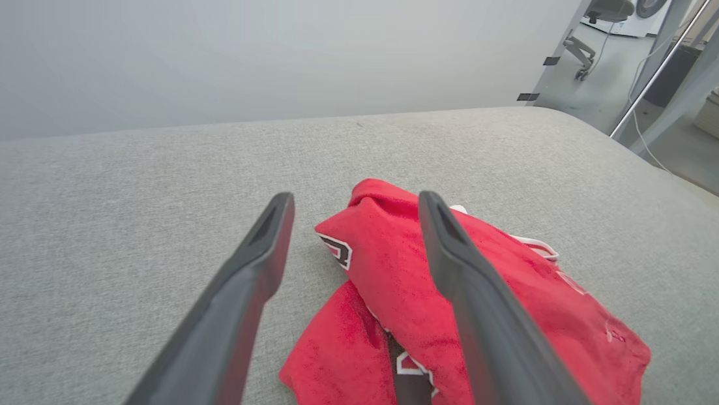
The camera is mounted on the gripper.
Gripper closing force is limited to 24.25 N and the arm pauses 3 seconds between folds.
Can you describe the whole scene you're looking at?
A crumpled red garment with black and white trim lies on a grey, fabric-like surface, with two dark gripper fingers reaching in from the bottom edge. A plain pale panel stands behind the surface. At the upper right, part of a room is visible, with a wheeled chair base, a metal pole and a white cable.
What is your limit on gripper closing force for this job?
The closing force is limited to 24.25 N.
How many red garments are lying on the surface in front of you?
One
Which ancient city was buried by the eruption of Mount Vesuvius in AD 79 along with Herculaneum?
Pompeii was buried along with Herculaneum.
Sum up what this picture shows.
A two-fingered gripper is held over a crumpled red garment on a grey surface, with part of a room visible in the background.
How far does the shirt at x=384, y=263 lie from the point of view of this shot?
around 17.9 cm
